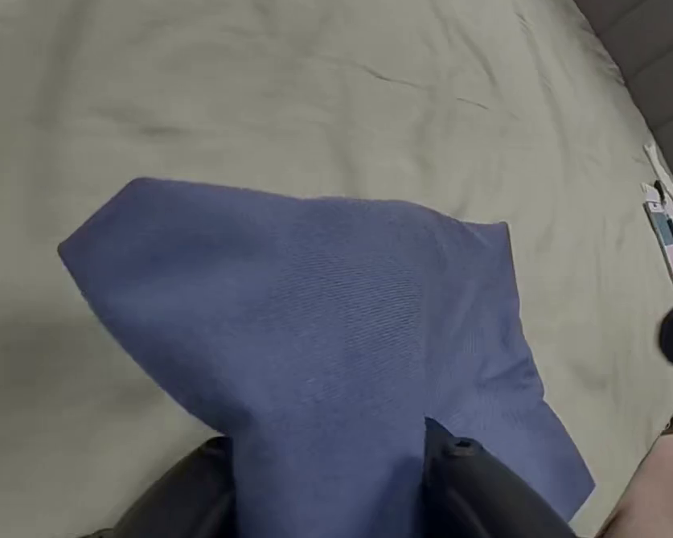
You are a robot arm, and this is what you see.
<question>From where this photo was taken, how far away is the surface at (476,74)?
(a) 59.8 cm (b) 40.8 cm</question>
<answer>b</answer>
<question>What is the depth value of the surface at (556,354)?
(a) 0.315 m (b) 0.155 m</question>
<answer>a</answer>
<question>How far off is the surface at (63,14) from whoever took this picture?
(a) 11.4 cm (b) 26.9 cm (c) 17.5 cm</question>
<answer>c</answer>
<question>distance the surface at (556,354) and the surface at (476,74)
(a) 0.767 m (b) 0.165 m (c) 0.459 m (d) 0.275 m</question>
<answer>d</answer>
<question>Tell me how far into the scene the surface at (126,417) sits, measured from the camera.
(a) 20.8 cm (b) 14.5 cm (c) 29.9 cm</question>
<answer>b</answer>
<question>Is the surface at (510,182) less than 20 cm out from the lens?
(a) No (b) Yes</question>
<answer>a</answer>
